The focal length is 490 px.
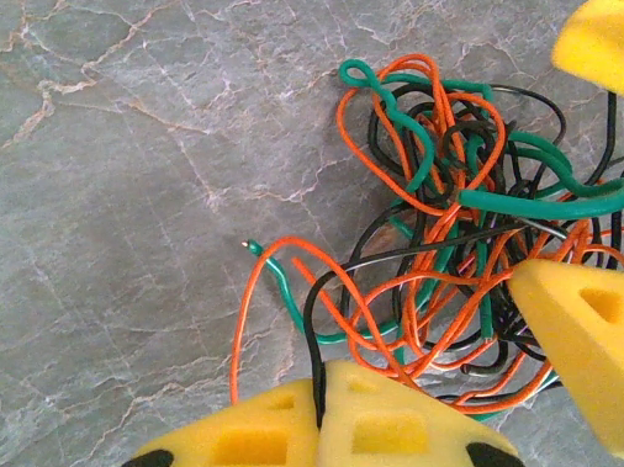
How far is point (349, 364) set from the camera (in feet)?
0.285

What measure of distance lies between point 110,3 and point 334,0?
6.9 cm

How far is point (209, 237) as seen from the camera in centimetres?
14.5

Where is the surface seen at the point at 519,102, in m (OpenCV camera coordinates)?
(0.078, -0.049, 0.178)

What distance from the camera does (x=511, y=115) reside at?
17.7cm

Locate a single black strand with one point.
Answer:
(312, 333)

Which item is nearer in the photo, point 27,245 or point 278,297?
point 27,245

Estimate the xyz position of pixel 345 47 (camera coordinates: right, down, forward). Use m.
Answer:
(0.011, -0.061, 0.156)

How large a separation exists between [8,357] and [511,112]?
18.0 cm

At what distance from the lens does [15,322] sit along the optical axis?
0.131 metres

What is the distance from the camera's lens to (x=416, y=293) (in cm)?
15.4

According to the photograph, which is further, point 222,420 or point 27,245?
point 27,245

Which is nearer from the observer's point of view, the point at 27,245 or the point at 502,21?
the point at 27,245

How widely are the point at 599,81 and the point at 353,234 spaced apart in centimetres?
8.1

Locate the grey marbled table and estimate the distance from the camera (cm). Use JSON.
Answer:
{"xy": [111, 160], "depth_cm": 13.6}

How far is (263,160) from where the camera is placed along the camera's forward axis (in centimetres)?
14.9

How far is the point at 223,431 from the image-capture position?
71mm

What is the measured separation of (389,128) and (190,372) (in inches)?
3.79

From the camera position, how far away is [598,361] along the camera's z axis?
77mm
